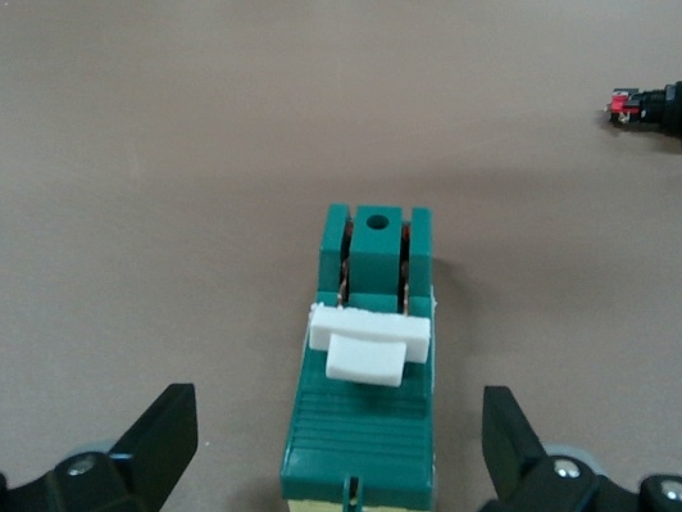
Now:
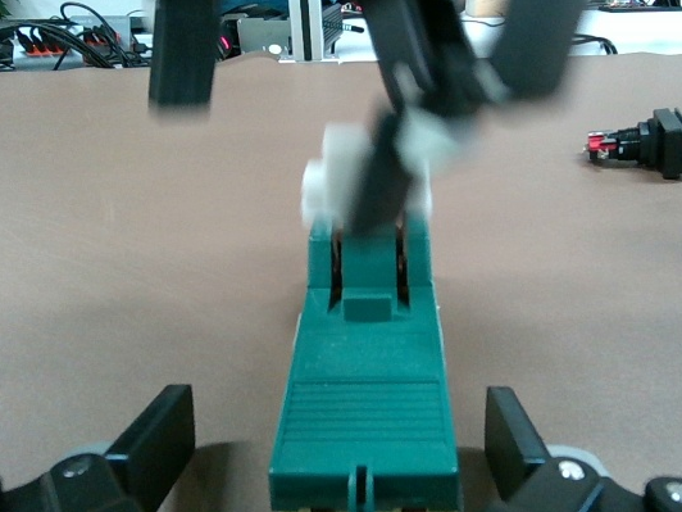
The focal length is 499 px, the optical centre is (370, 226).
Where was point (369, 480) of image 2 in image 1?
[359, 490]
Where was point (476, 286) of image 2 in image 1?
[476, 270]
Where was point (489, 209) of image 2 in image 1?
[499, 179]
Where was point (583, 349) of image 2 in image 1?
[565, 345]
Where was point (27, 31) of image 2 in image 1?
out of view
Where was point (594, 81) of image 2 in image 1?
[636, 8]
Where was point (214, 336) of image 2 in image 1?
[236, 312]
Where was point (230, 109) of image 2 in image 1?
[248, 36]
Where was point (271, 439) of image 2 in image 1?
[284, 418]
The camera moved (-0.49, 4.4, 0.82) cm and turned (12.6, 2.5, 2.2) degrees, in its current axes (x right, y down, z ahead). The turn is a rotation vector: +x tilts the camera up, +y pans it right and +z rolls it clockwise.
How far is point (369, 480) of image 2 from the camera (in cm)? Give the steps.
Match in image 1: (359, 490)
Lens distortion: small
Without the rotation = (359, 490) rotated by (-12.6, -2.5, -2.2) degrees = (348, 653)
Shift in y = 653 - 480 = 173 px
Pixels from centre = 653 - 226 = 427 px
Depth = (focal length · move down - pixels from centre · move ahead) / shift = (499 · 4.4 - 427 · 0.82) / 173 = (2195.6 - 350.14) / 173 = 1845.46 / 173 = 10.7 cm
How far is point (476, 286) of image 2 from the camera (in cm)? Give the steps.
Match in image 1: (476, 270)
Lens distortion: small
Without the rotation = (476, 270) rotated by (-12.6, -2.5, -2.2) degrees = (461, 380)
Shift in y = 380 - 286 = 94 px
Pixels from centre = 380 - 226 = 154 px
Depth = (focal length · move down - pixels from centre · move ahead) / shift = (499 · 4.4 - 154 · 0.82) / 94 = (2195.6 - 126.28) / 94 = 2069.32 / 94 = 22.0 cm
